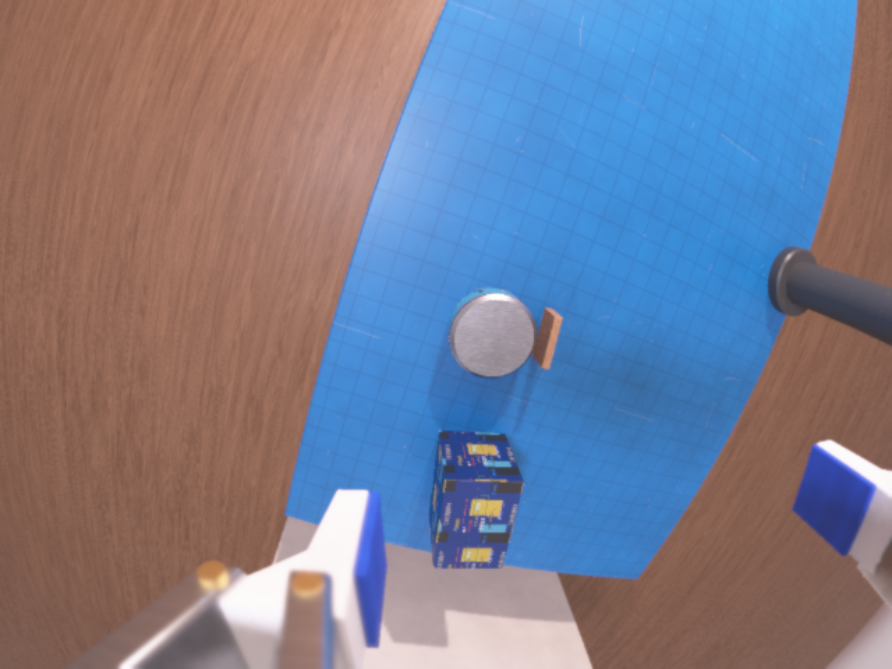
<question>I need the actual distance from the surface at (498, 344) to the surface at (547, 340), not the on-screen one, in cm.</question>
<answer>5.0</answer>
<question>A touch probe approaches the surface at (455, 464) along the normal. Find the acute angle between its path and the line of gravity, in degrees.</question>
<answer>90</answer>
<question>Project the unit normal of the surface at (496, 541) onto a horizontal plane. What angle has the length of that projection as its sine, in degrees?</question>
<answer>0</answer>
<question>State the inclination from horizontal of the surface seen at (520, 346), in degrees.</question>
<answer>0</answer>
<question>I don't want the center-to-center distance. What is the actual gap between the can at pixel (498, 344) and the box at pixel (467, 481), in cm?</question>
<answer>7.7</answer>
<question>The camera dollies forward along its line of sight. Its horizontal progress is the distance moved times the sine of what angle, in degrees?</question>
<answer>18</answer>
